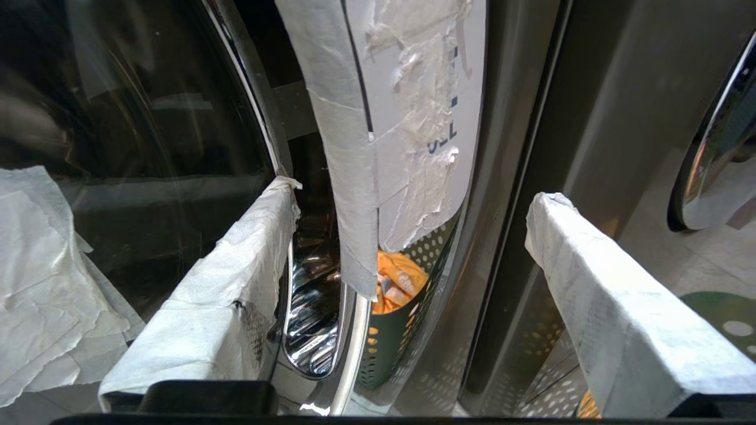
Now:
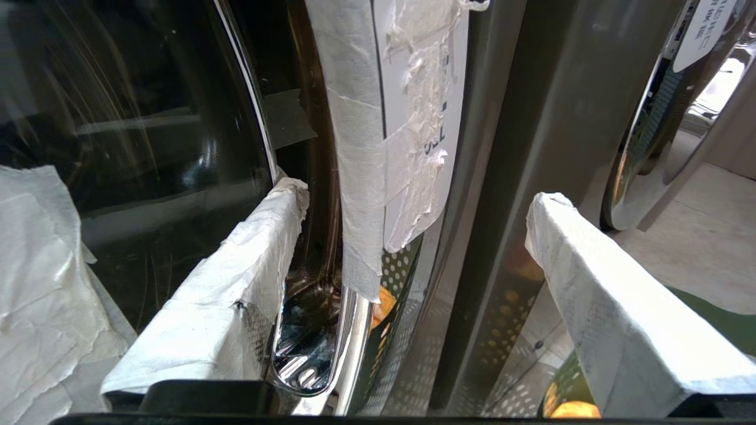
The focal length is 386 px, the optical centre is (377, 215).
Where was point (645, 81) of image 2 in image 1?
[737, 55]
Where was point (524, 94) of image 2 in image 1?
[579, 70]
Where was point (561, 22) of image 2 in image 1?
out of view
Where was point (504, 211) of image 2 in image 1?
hidden
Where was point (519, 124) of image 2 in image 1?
[572, 104]
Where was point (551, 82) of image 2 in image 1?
[612, 56]
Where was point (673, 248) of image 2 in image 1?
out of view
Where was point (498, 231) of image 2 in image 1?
hidden
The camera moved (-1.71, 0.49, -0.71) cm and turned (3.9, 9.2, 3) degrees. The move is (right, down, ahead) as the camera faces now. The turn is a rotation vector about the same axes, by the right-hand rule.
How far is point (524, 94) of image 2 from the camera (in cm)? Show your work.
Match in image 1: (579, 70)
Lens distortion: small
Corrected for the turn = (579, 70) rotated by (-3.9, -9.2, -3) degrees = (496, 100)
Parallax in x = 496 − 524 = -28 px
Pixels from centre = 496 − 377 = 119 px
Depth = (focal length × move right − pixels from centre × move ahead) ÷ parallax = (386 × (-1.71) − 119 × (-0.71)) ÷ (-28) = (-660.06 − (-84.49)) ÷ (-28) = -575.57 ÷ (-28) = 20.6 cm
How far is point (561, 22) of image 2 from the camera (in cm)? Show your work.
Match in image 1: out of view, so can't triangulate
Estimated depth ≈ 18.7 cm
